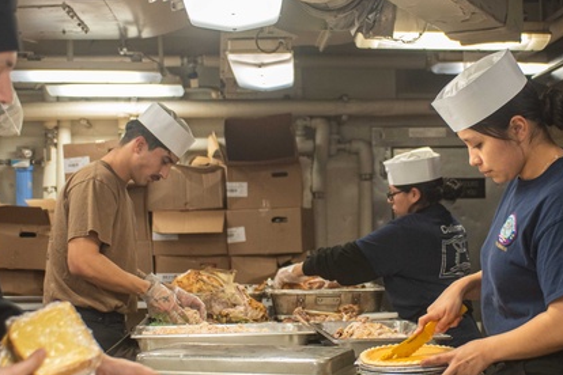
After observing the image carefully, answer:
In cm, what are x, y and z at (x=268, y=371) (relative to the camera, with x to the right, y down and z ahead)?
(-4, 61, 274)

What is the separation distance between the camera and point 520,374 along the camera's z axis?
2481mm

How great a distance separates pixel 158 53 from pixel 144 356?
478 centimetres

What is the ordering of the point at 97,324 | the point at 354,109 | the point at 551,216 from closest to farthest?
the point at 551,216 → the point at 97,324 → the point at 354,109

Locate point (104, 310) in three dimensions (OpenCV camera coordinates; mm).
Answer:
(-826, 576, 3884)

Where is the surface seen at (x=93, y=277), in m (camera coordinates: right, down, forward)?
(-0.84, 0.40, 3.71)

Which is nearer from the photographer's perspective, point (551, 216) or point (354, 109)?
point (551, 216)

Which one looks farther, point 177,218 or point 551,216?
point 177,218

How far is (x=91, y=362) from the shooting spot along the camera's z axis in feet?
5.47

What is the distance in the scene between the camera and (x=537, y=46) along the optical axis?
5.22m

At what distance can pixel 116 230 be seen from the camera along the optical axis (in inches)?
153

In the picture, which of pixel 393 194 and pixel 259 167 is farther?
pixel 259 167

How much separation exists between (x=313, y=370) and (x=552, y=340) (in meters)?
0.81

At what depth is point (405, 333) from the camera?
3.37 metres

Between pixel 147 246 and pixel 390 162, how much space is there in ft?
9.12

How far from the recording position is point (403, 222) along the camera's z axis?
14.1 ft

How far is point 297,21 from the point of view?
16.3 ft

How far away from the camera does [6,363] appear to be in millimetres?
1801

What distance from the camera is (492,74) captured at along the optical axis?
289 centimetres

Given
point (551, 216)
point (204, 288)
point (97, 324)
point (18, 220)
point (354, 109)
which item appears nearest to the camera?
point (551, 216)

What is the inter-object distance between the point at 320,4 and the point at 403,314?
1694 mm

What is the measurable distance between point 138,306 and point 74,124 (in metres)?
3.39

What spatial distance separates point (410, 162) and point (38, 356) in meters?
3.29
